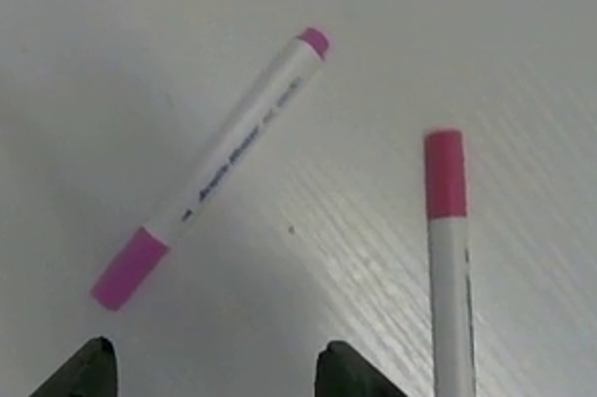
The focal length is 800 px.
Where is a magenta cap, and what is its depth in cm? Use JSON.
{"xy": [138, 258], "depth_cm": 27.7}
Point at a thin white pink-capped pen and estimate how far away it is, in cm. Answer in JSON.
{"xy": [442, 146], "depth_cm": 27.2}
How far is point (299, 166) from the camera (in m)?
0.28
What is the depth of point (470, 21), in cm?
27.9
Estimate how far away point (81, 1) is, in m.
0.29
